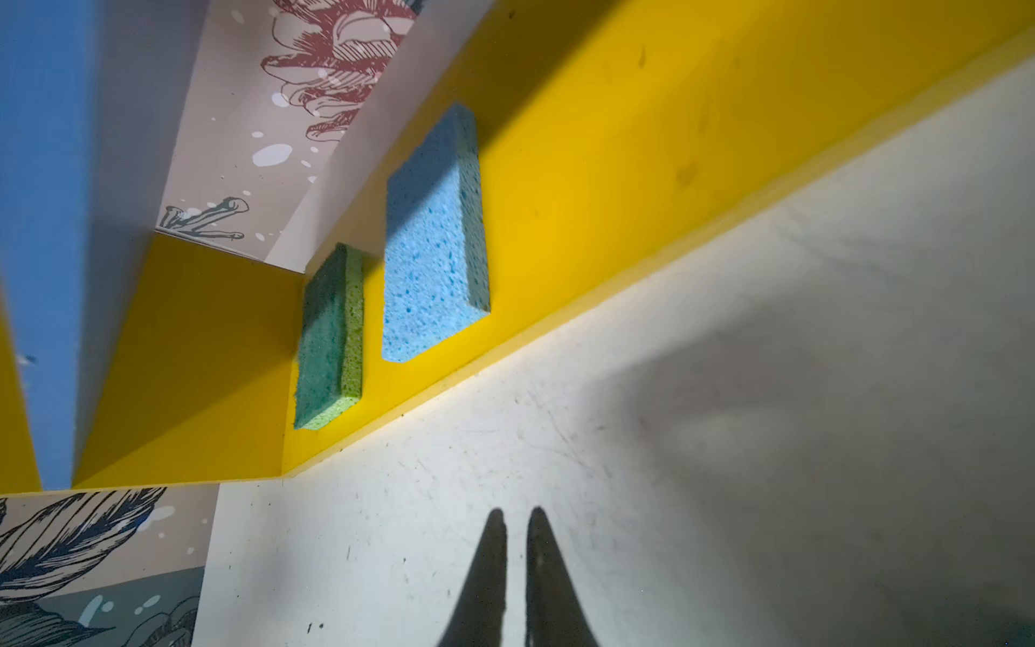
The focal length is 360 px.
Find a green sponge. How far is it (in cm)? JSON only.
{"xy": [329, 389], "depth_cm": 23.1}
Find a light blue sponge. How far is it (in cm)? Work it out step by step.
Pixel: (436, 270)
Endpoints: (435, 344), (441, 118)
Span in pixels = √((441 − 435)² + (344 − 118)²) = 226 px
True span ≈ 12.1 cm
Depth = focal length × true span ÷ span in pixels = 360 × 12.1 ÷ 226 = 19.3 cm
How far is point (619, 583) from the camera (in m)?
0.12
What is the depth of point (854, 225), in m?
0.09
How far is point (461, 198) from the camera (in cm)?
17.7
